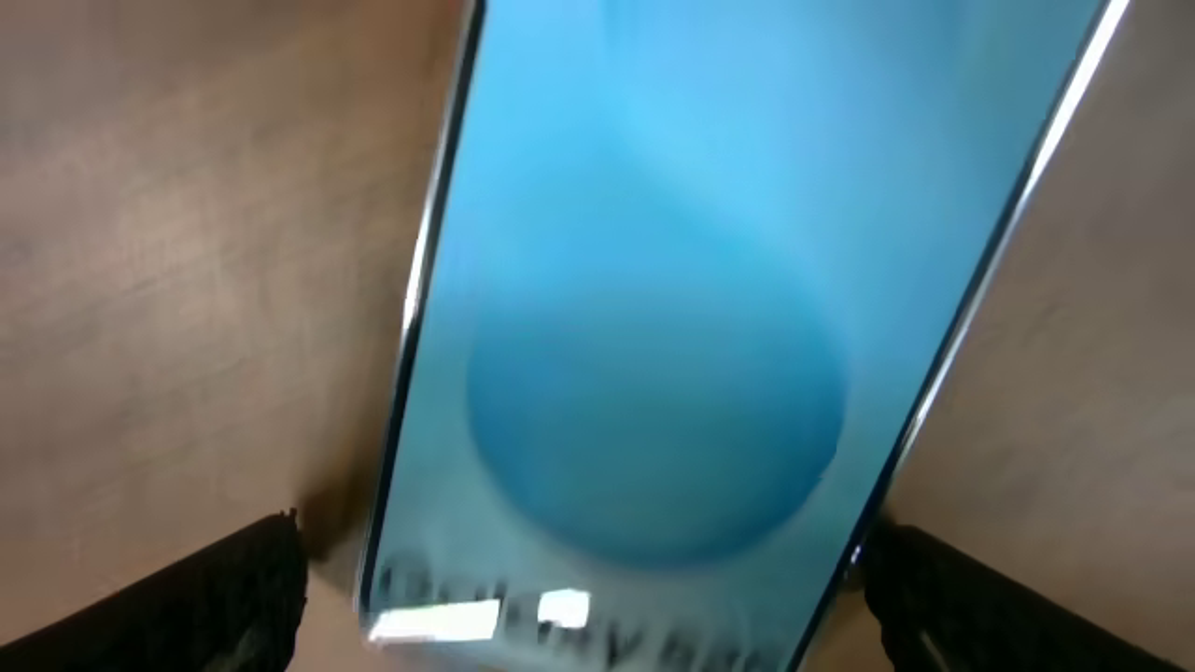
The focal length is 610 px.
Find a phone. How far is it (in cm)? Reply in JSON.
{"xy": [736, 176], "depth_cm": 7.5}
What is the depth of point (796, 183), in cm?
7.5
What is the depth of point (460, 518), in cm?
8.9
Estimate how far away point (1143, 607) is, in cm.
10.0
